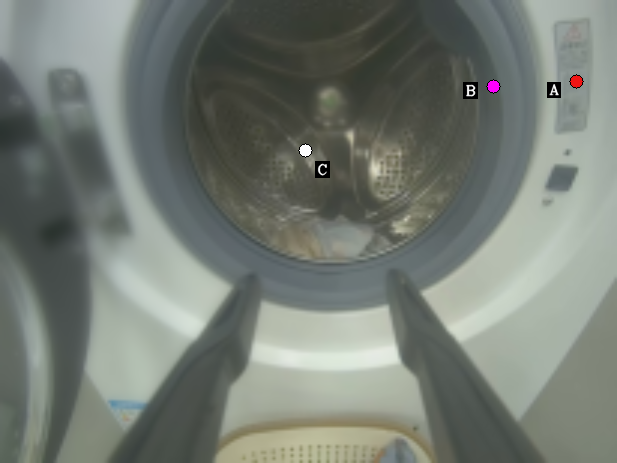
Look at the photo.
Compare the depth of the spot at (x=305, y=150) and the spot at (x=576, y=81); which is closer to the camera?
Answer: The spot at (x=576, y=81).
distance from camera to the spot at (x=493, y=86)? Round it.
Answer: About 23 centimetres.
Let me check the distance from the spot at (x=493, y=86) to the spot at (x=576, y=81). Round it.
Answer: About 6 centimetres.
